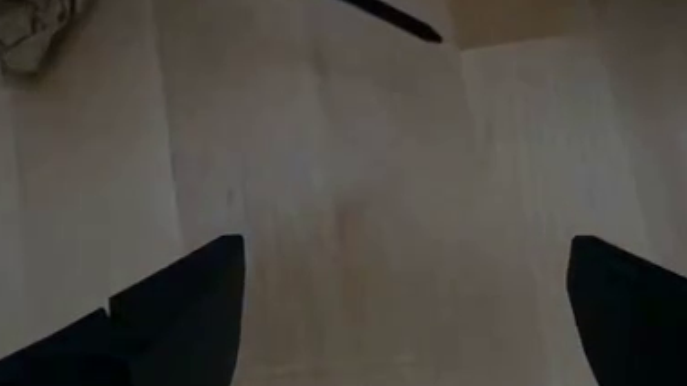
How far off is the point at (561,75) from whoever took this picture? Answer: ~171 mm
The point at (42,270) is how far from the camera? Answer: ~162 mm
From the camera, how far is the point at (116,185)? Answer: ~165 mm
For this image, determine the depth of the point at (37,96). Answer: ~167 mm
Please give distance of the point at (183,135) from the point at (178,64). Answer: ~21 mm
